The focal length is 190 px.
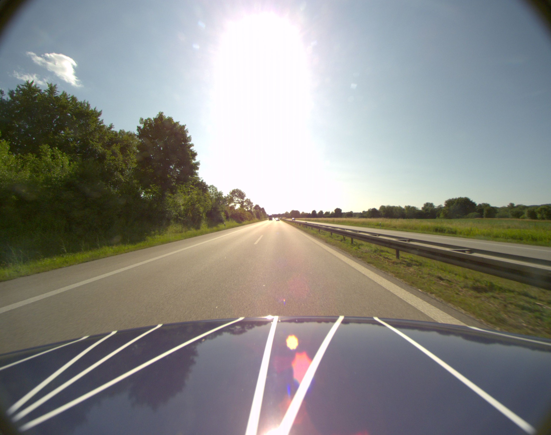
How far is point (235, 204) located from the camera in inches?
2261

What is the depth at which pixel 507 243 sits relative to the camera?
1361 cm

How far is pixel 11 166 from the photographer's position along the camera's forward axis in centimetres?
1189

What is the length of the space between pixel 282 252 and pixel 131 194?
14801 mm

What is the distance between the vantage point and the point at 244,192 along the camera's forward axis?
70.9 m

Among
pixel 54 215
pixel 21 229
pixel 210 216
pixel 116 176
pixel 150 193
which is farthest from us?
pixel 210 216

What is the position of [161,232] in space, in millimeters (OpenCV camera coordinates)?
(-11484, 1266, 19234)

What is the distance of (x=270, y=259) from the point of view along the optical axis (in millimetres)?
7693

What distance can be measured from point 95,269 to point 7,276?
2115mm

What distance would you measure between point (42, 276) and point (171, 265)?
3.80 metres

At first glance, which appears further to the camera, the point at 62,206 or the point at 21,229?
the point at 62,206

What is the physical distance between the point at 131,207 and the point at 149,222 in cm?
312

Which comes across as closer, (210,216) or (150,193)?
(150,193)

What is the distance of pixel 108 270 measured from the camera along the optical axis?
264 inches

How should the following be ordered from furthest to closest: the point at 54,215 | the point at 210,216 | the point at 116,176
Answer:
1. the point at 210,216
2. the point at 116,176
3. the point at 54,215

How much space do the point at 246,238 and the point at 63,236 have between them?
427 inches

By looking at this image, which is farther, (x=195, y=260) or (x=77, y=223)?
(x=77, y=223)

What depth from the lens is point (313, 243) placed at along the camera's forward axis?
12.0 metres

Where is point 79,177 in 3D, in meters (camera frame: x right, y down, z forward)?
(-13.27, -2.87, 13.05)

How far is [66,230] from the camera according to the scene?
11.4 meters

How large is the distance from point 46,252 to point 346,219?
58492 millimetres

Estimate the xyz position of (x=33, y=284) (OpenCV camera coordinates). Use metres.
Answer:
(-6.83, 1.82, 5.45)

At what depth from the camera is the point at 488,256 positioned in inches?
336
